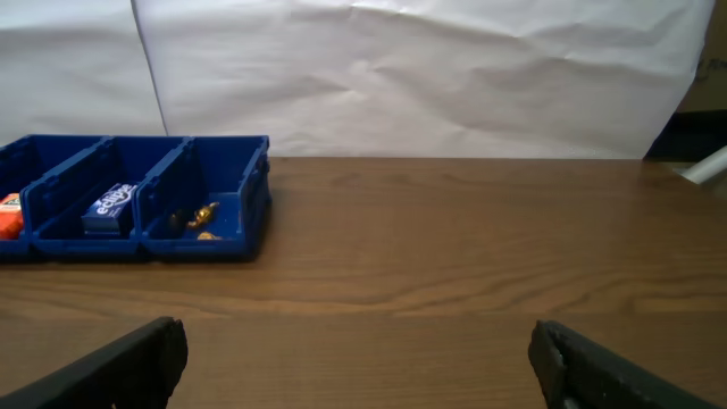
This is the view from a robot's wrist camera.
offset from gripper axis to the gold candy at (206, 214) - Left 19 cm; down 14 cm.
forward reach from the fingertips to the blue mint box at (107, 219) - 23 cm.
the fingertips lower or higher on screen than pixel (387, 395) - Higher.
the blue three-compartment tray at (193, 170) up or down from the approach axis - Down.
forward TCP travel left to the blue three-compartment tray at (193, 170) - 34 cm.
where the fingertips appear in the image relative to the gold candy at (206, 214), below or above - Below.
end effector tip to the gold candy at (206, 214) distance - 39 cm.
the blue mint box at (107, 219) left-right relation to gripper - Left.
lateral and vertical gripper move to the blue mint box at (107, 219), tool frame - Left 25 cm; down 11 cm.
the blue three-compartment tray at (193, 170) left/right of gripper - Left.
